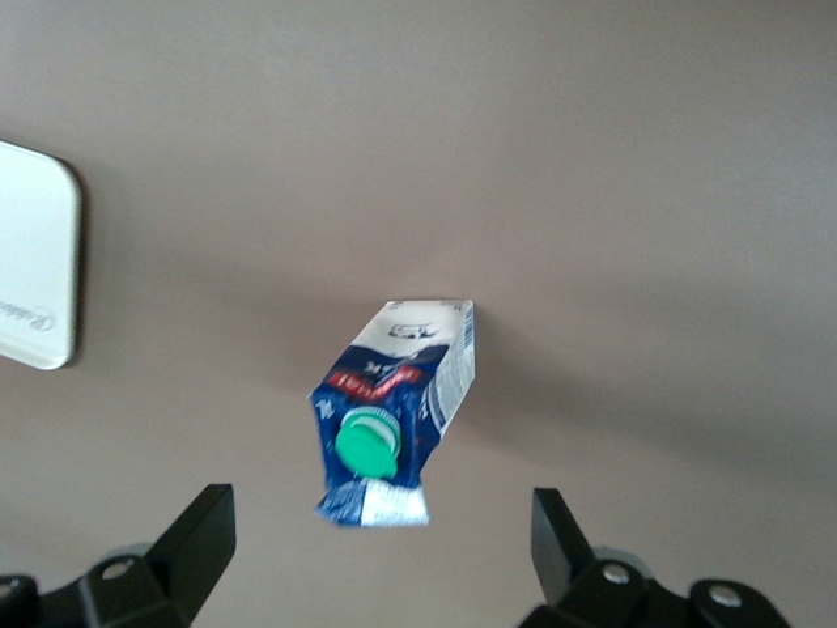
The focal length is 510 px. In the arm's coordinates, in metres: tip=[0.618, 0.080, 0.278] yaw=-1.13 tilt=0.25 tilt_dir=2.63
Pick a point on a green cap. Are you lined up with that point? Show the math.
Green cap: pixel (368, 444)
Going straight down, the gripper lands at: (468, 314)
Offset right in the image ≈ -0.032 m
Offset up in the image ≈ -0.025 m
Image right, in the arm's axes = (cos(yaw), sin(yaw)) = (cos(-1.13), sin(-1.13)) = (0.427, -0.904)
Image up, in the arm's axes = (-sin(yaw), cos(yaw)) = (0.904, 0.427)
Move = offset right × image right + offset up × image up = -0.032 × (0.427, -0.904) + (-0.025) × (0.904, 0.427) = (-0.036, 0.018) m
Target = tip + move = (0.618, 0.080) + (-0.036, 0.018) = (0.582, 0.098) m
Length of the move = √((-0.036)² + 0.018²) = 0.040 m
Lined up (within 0.02 m)? 0.040 ≥ 0.02, so no
